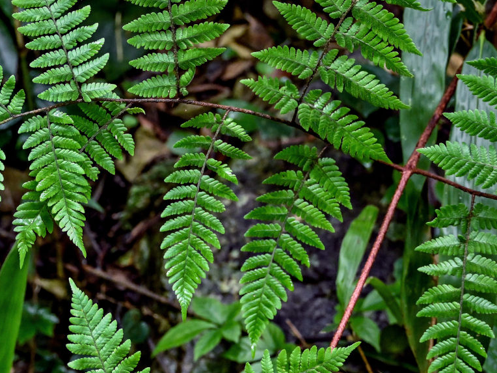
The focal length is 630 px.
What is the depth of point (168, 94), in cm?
38.6
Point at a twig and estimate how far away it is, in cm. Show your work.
Position in the image: (394, 203)
Opposite edges: (331, 345), (460, 66)
Apparent span = √((460 - 331)² + (345 - 66)²) = 307 px
Physical span ≈ 21.2 cm
Depth = focal length × physical span / apparent span = 630 × 21.2 / 307 = 43.5 cm
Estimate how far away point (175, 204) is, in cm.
37.1
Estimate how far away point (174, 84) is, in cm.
38.5
